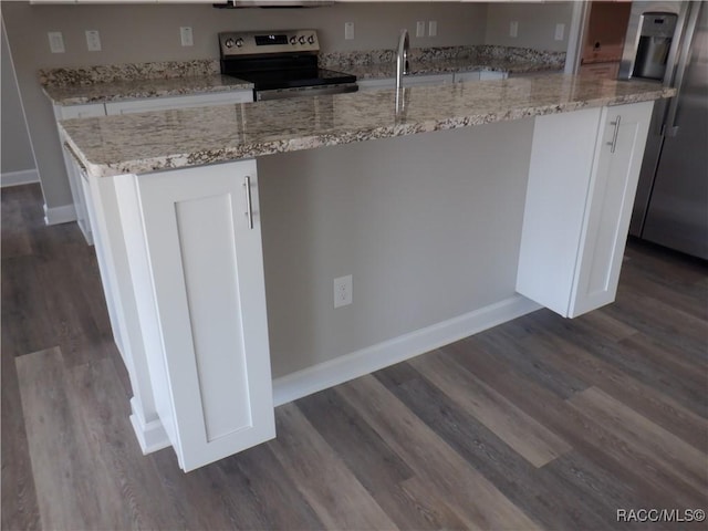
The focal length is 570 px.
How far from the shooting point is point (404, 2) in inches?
171

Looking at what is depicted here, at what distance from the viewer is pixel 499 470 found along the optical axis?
1803 mm

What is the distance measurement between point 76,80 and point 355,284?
8.13 feet

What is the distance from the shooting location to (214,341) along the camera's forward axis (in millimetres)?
1479

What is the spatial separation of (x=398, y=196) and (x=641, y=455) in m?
1.19

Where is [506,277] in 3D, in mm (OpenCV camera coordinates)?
(688, 53, 2562)

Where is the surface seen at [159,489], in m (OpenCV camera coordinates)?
(-0.59, 0.69, 1.74)

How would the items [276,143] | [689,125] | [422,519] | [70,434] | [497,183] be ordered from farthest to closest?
1. [689,125]
2. [497,183]
3. [70,434]
4. [422,519]
5. [276,143]

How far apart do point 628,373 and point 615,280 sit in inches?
16.9

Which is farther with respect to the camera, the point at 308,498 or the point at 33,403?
the point at 33,403

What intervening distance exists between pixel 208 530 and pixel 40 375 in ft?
3.75

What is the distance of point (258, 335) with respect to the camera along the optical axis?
154 cm

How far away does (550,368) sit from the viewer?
231cm

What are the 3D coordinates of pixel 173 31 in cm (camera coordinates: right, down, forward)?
(-116, -151, 365)

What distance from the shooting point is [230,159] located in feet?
4.25

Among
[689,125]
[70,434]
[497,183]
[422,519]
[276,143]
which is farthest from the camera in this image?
[689,125]

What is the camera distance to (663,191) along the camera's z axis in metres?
3.34

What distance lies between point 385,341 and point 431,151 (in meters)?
0.78

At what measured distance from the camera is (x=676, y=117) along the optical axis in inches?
125

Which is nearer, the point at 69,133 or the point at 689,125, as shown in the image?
the point at 69,133

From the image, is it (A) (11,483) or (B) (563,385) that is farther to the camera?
(B) (563,385)

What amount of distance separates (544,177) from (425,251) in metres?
0.60

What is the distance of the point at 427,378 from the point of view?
224 centimetres
